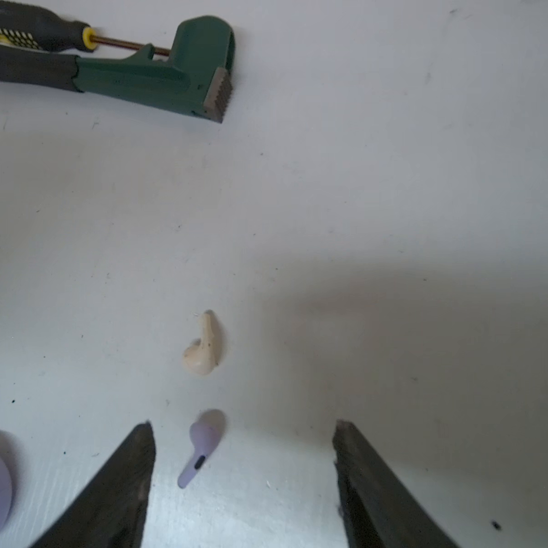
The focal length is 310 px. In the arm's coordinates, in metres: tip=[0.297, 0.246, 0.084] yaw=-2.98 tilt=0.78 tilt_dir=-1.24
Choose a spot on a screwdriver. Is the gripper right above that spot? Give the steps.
Screwdriver: at (24, 25)
Spot straight below the gripper: (264, 413)
Error right in the picture ≈ -0.179 m
Error up in the picture ≈ 0.257 m
Picture right, in the arm's axes = (cos(yaw), sin(yaw)) = (cos(-2.98), sin(-2.98)) = (-0.987, -0.161)
Picture up, in the arm's axes = (-sin(yaw), cos(yaw)) = (0.161, -0.987)
Move = error right · picture right + error up · picture up = -0.179 · (-0.987, -0.161) + 0.257 · (0.161, -0.987) = (0.218, -0.225) m
New position = tip + move = (0.297, 0.246) + (0.218, -0.225) = (0.515, 0.021) m
Length of the move = √(0.218² + (-0.225)²) = 0.313 m
Lined up (within 0.02 m)? 0.313 ≥ 0.02, so no
